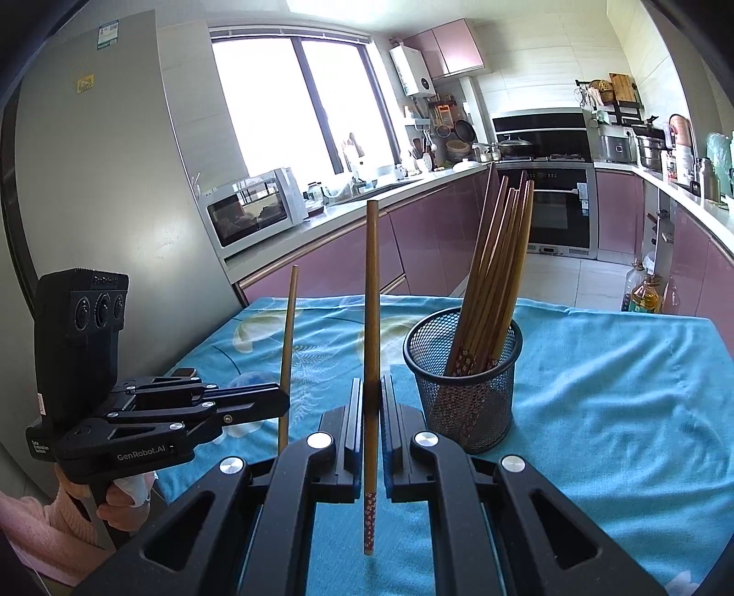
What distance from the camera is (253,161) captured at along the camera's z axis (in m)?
1.327

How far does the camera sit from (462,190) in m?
1.716

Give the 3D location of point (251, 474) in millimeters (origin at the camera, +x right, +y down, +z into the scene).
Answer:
(-35, 47, 70)

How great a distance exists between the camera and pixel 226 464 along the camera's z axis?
0.065 metres

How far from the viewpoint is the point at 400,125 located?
201.9cm

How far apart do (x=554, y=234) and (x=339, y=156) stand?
1.803 m

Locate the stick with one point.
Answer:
(288, 349)

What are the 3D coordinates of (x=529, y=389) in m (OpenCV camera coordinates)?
(0.163, 0.073, 0.247)

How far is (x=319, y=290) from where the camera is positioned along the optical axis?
100.3cm

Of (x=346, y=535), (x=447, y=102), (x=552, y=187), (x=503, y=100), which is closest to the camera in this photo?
(x=346, y=535)

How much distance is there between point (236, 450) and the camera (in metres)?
0.284

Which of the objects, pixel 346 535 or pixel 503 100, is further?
pixel 503 100

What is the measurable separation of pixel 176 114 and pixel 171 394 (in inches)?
58.31

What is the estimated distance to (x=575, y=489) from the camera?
14.2 centimetres

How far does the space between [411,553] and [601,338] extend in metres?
0.311

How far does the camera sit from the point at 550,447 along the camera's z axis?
0.186 metres

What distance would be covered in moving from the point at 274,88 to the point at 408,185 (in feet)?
3.672

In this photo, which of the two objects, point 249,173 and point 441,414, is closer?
point 441,414

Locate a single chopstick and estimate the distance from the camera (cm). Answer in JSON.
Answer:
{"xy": [372, 349], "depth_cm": 12.0}
